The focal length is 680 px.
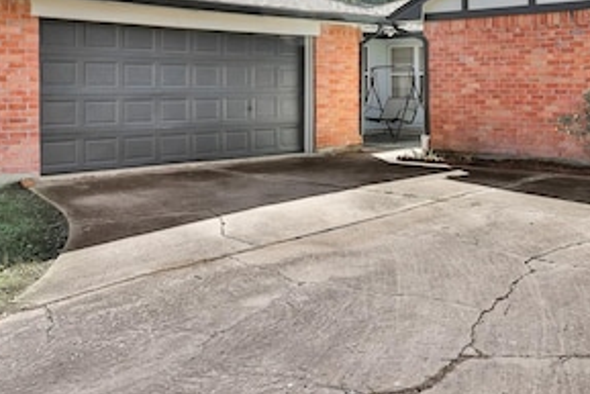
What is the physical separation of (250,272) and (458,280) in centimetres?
152

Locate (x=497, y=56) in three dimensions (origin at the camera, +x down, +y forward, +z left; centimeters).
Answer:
(-225, 1037, -324)

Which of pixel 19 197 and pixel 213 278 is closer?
pixel 213 278

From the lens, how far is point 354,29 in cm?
1299

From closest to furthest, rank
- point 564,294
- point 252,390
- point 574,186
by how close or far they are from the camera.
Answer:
1. point 252,390
2. point 564,294
3. point 574,186

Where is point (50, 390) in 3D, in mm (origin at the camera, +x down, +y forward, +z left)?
(870, 3463, 1100)

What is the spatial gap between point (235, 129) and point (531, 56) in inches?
201

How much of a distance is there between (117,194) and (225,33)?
385 cm

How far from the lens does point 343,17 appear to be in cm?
1222

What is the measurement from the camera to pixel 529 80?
1000 centimetres

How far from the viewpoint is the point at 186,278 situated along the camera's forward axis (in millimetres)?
5128

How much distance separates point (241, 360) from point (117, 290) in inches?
63.3

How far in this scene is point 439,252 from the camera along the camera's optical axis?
5466 mm

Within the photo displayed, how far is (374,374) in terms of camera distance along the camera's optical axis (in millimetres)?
3333

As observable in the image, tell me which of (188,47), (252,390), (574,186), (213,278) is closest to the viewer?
(252,390)

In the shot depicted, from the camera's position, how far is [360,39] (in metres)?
13.2

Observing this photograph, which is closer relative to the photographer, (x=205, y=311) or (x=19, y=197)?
(x=205, y=311)

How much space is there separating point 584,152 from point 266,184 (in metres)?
4.66

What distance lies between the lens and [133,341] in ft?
13.1

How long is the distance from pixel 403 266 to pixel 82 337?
222 centimetres

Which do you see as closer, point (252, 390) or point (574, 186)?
point (252, 390)

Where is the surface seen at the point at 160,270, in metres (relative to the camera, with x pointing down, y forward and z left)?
(0.53, 5.39, 0.98)

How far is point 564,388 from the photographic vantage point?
121 inches
